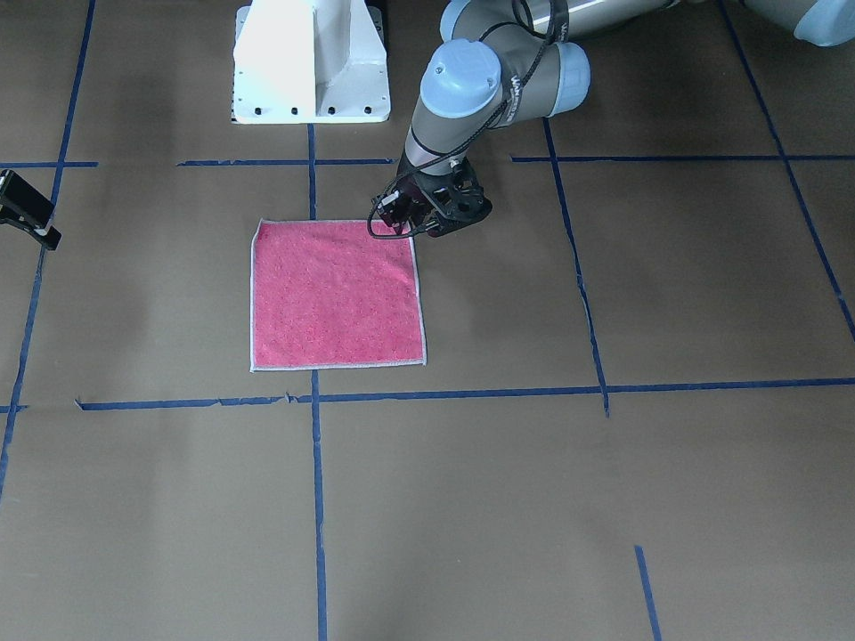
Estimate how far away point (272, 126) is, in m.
1.021
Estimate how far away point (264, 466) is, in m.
0.795
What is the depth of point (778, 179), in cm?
102.1
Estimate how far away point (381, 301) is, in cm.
89.5
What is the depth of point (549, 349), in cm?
88.2
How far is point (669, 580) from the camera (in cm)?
75.6
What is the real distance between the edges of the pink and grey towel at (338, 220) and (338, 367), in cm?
23.7
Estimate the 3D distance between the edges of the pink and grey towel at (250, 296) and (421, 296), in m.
0.249
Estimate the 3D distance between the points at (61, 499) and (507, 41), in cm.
76.7
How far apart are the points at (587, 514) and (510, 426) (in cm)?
14.3
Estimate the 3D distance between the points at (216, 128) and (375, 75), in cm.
28.8
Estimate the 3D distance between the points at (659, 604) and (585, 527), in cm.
11.8
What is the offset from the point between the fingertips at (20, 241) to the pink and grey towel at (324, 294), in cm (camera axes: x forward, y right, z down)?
22.7, 31.7, 4.5
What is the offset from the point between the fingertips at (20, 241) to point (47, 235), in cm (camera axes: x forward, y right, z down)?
-3.7, 4.8, -0.1
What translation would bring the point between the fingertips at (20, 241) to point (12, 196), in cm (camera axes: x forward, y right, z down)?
-9.9, 4.7, -2.8
